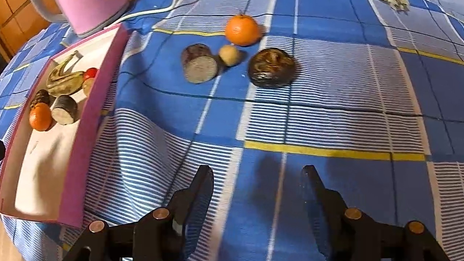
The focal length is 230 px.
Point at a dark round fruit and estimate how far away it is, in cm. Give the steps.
Location: (271, 68)
Edge pixels: (247, 67), (298, 67)
Apparent size = 298 - 247 = 51 px
Actual size ≈ 5.0 cm
Depth = focal length · actual size / apparent size = 230 · 5.0 / 51 = 22.5 cm
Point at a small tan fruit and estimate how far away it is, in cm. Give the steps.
Location: (230, 55)
Edge pixels: (222, 47), (238, 63)
Apparent size = √((238 - 222)² + (63 - 47)²) = 23 px
Actual size ≈ 2.5 cm
Depth = focal length · actual size / apparent size = 230 · 2.5 / 23 = 25.0 cm
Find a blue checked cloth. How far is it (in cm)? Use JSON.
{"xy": [370, 111], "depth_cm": 19.1}
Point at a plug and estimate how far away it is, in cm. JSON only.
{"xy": [399, 3], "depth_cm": 29.1}
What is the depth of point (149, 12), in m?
0.345
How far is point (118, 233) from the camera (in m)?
0.061
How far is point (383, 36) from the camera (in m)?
0.256
